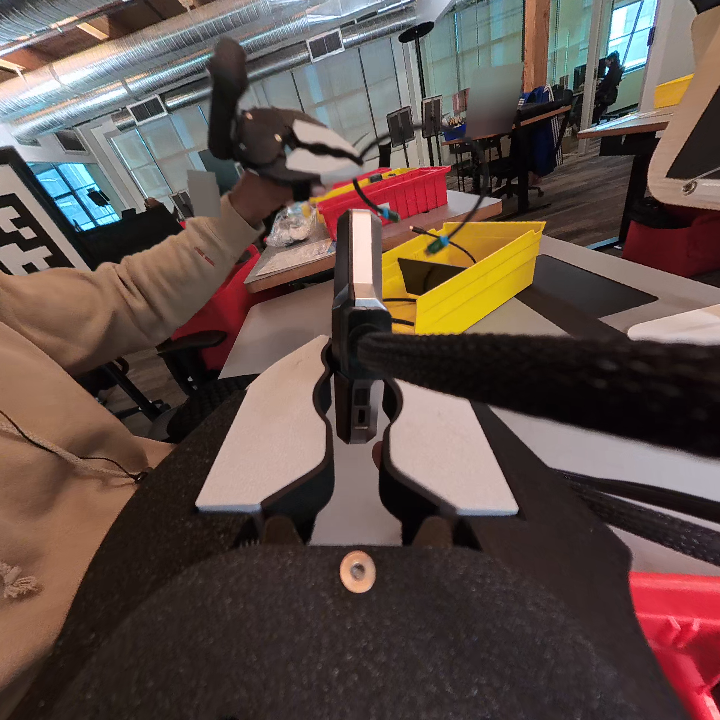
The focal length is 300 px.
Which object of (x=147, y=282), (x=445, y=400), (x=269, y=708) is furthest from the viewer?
(x=147, y=282)

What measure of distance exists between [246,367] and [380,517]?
0.41 meters

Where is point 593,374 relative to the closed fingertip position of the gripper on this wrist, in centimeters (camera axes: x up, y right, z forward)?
(-1.0, 3.0, -10.6)

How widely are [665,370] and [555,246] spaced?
29.58 inches

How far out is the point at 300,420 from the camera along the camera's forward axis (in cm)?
8.3

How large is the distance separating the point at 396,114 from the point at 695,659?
3.98 m

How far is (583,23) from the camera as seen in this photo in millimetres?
4355

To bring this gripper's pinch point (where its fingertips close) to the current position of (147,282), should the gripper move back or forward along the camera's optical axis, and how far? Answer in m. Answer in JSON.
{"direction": "forward", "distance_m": 0.291}

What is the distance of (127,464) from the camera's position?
14.94 inches

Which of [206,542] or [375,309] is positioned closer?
[206,542]

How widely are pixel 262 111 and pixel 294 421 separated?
422 mm

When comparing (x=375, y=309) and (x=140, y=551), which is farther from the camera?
(x=375, y=309)

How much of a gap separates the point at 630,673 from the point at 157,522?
0.08 metres

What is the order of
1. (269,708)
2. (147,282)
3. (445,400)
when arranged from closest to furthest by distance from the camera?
(269,708) → (445,400) → (147,282)

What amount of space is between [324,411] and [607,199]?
3903mm

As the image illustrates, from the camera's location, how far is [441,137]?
12.269 ft

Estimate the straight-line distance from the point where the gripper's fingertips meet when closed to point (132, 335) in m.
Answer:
0.46

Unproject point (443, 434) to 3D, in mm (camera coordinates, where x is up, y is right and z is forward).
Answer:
(-20, 22, 80)

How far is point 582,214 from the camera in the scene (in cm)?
271.9

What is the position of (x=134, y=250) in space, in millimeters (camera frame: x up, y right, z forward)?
(385, -793, 1064)

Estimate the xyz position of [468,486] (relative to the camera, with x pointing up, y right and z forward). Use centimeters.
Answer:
(-2.8, 2.4, 6.8)

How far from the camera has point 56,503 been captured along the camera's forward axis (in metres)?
0.29

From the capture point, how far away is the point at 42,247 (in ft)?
2.04

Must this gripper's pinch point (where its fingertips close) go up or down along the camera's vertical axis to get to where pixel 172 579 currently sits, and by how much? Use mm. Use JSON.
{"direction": "down", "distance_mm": 45}

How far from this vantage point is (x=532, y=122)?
2.86 metres

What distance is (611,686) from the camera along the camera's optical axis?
0.04 m

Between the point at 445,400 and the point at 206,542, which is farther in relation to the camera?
the point at 445,400
